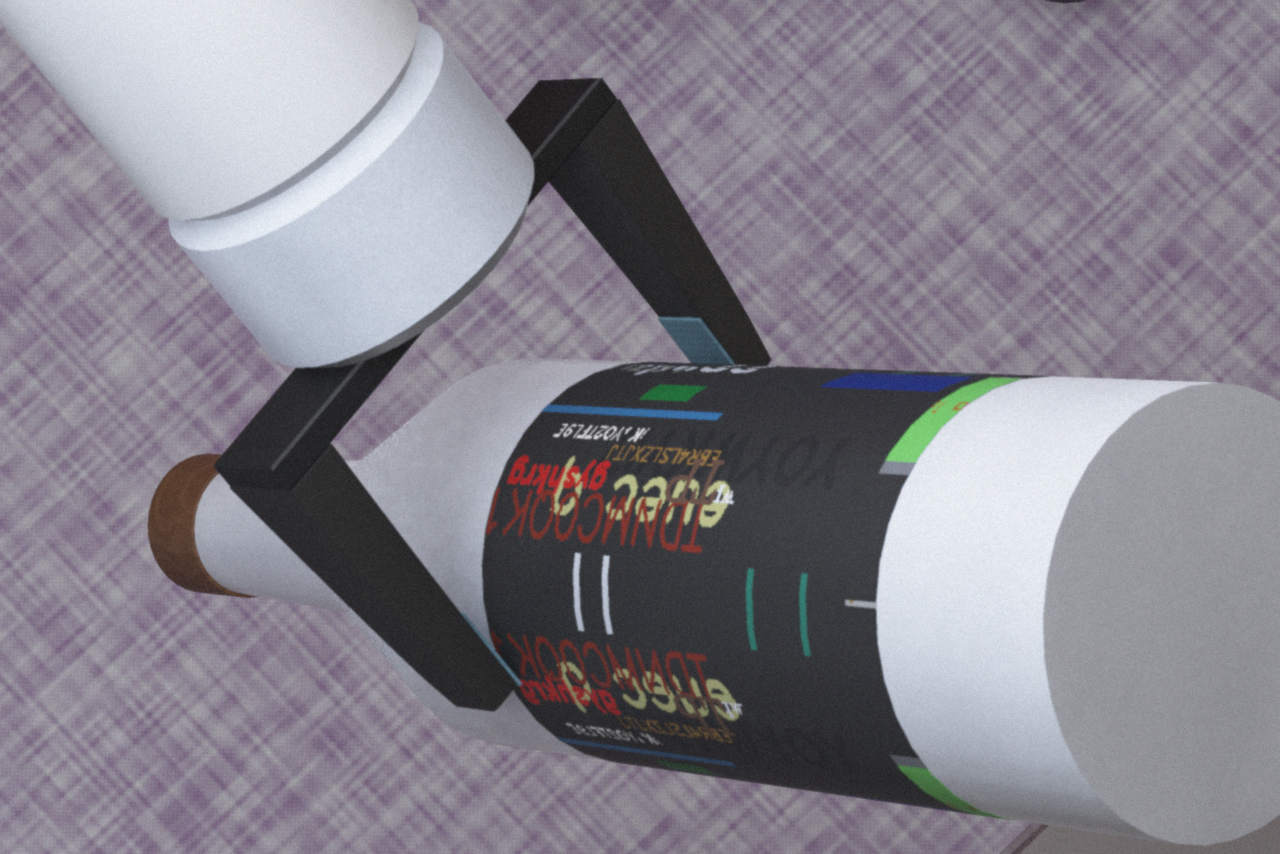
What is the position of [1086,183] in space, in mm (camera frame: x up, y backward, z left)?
(63, -1196, -115)

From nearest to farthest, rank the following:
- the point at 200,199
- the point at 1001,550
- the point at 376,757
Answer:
the point at 1001,550 < the point at 200,199 < the point at 376,757

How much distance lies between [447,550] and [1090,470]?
16.3 cm

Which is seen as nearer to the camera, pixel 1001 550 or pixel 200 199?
pixel 1001 550

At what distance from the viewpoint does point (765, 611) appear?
793 mm

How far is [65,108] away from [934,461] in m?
0.488

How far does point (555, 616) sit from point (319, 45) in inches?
4.57

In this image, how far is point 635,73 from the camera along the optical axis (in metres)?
1.206

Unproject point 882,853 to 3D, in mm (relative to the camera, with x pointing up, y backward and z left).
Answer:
(-106, -1161, -61)

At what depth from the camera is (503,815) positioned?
1.166 meters

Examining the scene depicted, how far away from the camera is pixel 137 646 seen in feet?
3.864

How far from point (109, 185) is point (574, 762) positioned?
19.3 cm

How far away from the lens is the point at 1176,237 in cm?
119.2

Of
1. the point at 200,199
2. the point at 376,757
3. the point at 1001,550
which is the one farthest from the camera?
the point at 376,757

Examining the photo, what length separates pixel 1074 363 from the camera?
1.186 m

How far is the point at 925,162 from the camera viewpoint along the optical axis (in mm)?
1199

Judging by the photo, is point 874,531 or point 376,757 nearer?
point 874,531

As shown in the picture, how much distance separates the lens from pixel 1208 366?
3.887ft

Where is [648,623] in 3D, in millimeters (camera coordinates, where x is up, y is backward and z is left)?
(-35, -819, -2)

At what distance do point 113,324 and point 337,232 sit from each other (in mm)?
398

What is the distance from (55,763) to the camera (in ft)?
3.845

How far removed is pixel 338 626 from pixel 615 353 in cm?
9.9
